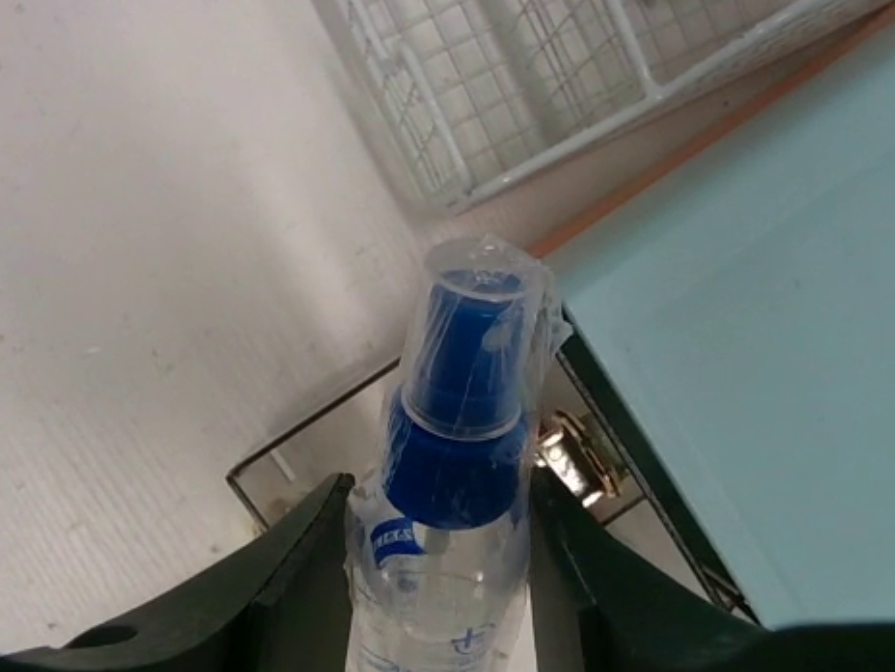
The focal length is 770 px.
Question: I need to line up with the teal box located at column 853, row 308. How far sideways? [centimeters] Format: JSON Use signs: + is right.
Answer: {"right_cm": 8.4}

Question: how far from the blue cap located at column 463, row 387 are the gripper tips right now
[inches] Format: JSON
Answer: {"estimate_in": 1.5}

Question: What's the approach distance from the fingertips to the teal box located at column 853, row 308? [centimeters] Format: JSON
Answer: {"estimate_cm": 3.1}

